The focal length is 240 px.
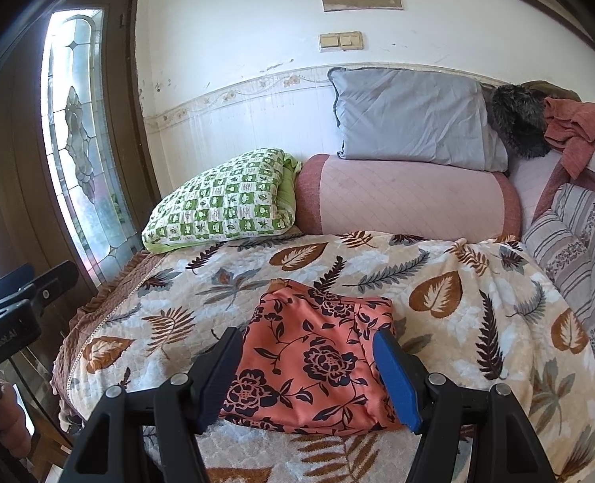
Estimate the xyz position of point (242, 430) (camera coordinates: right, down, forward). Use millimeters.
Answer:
(-78, 251, 248)

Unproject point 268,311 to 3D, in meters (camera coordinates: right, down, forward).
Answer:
(-0.048, 0.114, 0.388)

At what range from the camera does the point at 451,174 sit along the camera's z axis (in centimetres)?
66.7

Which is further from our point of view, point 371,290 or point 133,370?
point 371,290

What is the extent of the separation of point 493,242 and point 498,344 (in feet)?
1.51

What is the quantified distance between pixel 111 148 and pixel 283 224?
98.6cm

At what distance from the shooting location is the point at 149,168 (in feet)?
3.65

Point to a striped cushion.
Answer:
(571,240)

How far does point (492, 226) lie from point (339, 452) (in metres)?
0.77

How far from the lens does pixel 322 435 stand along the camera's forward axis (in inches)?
9.08

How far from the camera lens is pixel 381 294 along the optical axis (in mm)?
477

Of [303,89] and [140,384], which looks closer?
[140,384]

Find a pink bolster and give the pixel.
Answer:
(408, 196)

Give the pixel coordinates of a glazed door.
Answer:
(76, 145)

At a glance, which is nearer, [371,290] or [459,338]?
[459,338]

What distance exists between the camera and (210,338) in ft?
1.35

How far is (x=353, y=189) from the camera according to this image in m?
0.73

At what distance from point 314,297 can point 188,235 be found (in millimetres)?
465

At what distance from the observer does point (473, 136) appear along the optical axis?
62.9 cm

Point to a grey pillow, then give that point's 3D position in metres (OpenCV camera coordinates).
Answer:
(412, 113), at (0.386, -0.450, 0.685)

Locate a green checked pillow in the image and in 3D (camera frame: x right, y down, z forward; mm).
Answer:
(222, 200), at (-222, -124, 697)

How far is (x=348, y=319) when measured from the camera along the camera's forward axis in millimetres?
361

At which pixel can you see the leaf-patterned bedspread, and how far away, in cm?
(440, 303), 42.6 cm
